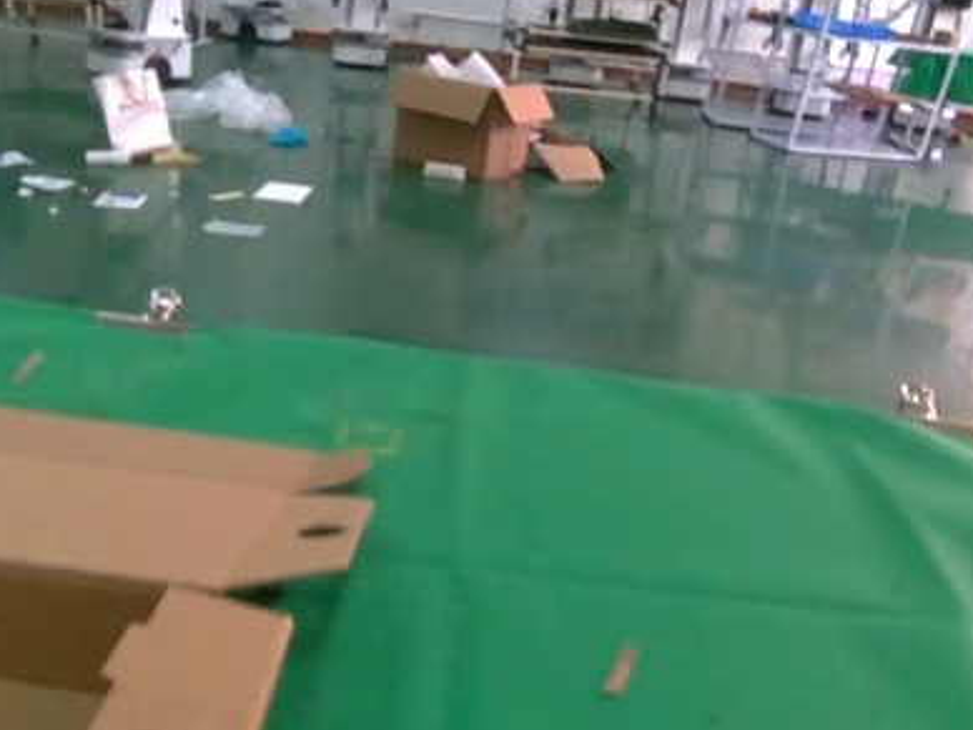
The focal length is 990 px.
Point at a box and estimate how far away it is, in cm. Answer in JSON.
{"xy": [465, 124], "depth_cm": 406.0}
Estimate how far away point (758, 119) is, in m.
5.476
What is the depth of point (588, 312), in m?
3.032
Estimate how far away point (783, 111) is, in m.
5.564
